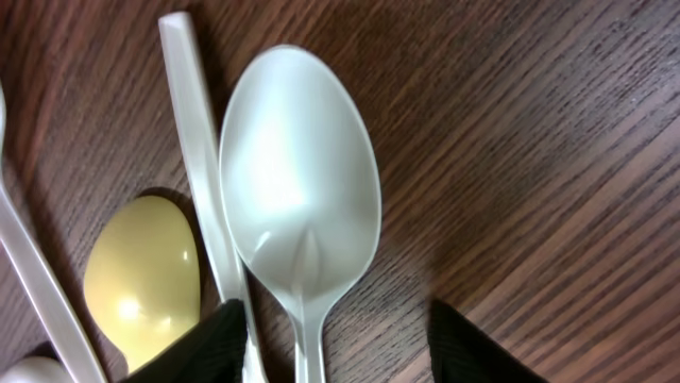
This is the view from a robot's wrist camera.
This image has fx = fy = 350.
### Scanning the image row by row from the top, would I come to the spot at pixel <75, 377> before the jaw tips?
no

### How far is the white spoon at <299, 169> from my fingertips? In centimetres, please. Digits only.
4.2

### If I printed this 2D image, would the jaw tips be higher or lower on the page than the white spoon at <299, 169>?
lower

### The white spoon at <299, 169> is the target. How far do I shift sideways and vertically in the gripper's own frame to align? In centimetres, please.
left by 0.9 / up by 4.1

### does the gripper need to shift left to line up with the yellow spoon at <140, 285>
yes

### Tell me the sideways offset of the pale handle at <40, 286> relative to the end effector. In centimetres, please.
left by 9.3

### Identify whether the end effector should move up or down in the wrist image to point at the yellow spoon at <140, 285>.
up

